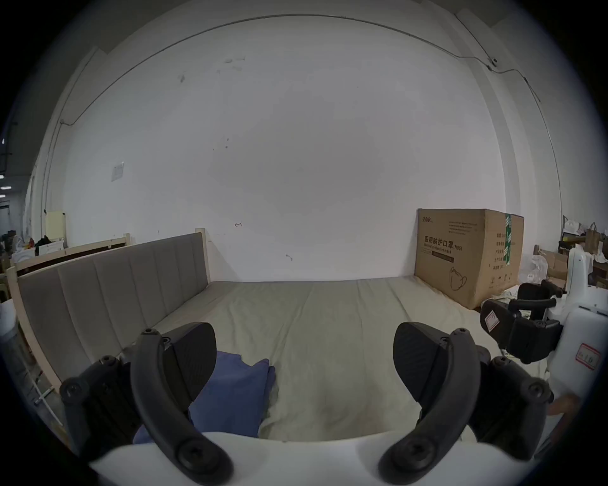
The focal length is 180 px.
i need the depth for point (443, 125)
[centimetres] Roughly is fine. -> 98
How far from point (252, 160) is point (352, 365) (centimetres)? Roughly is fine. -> 119
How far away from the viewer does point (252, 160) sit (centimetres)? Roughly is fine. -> 106
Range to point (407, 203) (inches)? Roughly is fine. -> 44
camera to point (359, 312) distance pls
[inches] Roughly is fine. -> 29
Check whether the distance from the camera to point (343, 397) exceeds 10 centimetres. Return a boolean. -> True
